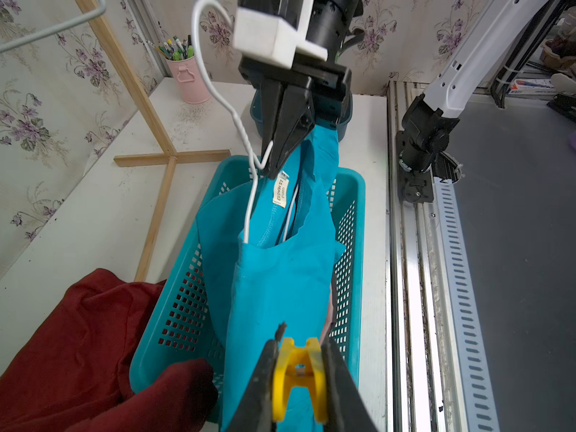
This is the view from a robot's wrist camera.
What depth does the camera see the surface at 406,311 at?
A. 40.3 cm
B. 61.3 cm
A
Estimate the real-world distance between the surface at 406,311 and the surface at 377,300.
A. 14.9 cm
B. 5.0 cm
C. 8.7 cm
B
What distance separates the surface at 124,180 from the surface at 270,244?
A. 97.4 cm
B. 52.3 cm
B
What depth would a depth sensor at the camera report for the surface at 49,414?
A. 32.2 cm
B. 20.9 cm
C. 49.7 cm
D. 76.7 cm
A
What's the depth of the surface at 400,167 in this frame?
A. 27.6 cm
B. 14.1 cm
C. 53.7 cm
C
